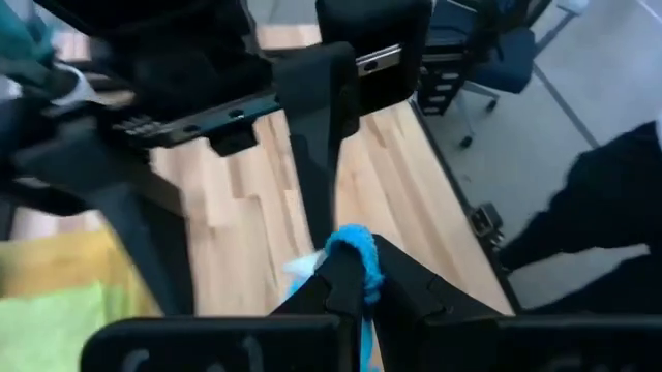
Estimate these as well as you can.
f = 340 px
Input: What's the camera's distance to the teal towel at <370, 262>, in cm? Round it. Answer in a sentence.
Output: The teal towel at <370, 262> lies at roughly 9 centimeters from the camera.
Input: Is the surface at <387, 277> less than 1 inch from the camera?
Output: no
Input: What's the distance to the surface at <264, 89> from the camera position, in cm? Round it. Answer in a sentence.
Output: In this image, the depth of the surface at <264, 89> is roughly 14 centimeters.
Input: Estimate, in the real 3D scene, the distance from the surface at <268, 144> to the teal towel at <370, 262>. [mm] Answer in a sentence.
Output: The actual distance between the surface at <268, 144> and the teal towel at <370, 262> is close to 582 millimeters.
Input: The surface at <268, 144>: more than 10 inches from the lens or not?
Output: yes
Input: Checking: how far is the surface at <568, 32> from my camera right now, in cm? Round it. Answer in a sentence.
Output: The surface at <568, 32> lies at roughly 265 centimeters from the camera.
